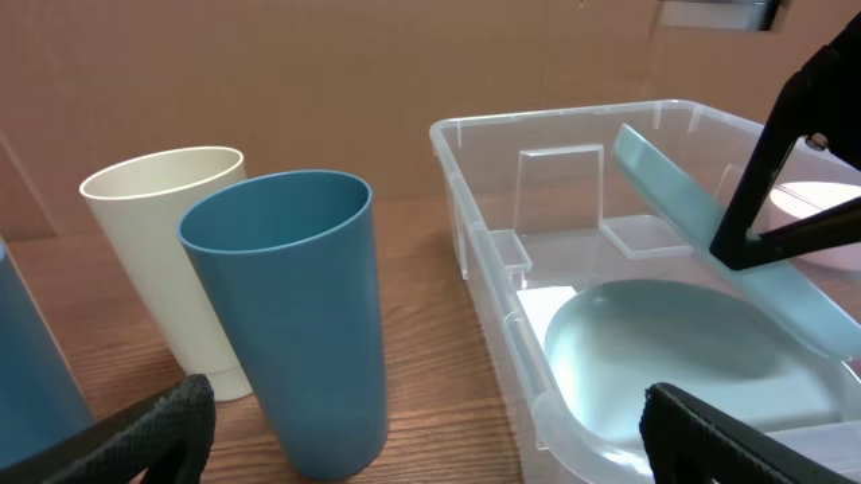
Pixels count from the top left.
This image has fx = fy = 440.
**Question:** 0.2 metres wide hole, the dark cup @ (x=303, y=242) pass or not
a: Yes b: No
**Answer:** a

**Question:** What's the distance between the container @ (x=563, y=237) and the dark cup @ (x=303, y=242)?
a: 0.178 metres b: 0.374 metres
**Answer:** b

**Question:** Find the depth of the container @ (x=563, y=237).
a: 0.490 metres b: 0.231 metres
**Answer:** a

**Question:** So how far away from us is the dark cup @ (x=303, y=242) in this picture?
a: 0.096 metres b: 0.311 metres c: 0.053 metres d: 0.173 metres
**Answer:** d

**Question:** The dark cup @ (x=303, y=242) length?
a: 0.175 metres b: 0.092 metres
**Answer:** a

